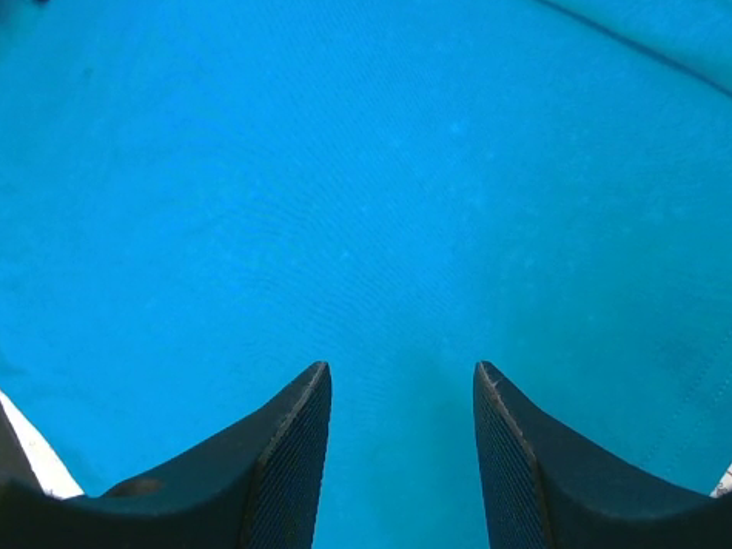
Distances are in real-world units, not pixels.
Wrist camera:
Straight-line distance, the point at <284, 373> to the point at <196, 142>: 11 centimeters.
Along the camera's viewing axis, the point at <36, 82> is 34 centimeters out.
The point at <550, 219> appears at a camera distance of 20 centimeters.
As far as I can tell, the point at <284, 373> is 25 centimeters from the camera.
From where the picture was taken, the point at <395, 70> is about 24 centimeters away.
As the crow flies, the point at <550, 219> to the point at <392, 256> is 6 centimeters.
Seen from the camera, the point at <392, 256> lies at a depth of 23 centimeters.
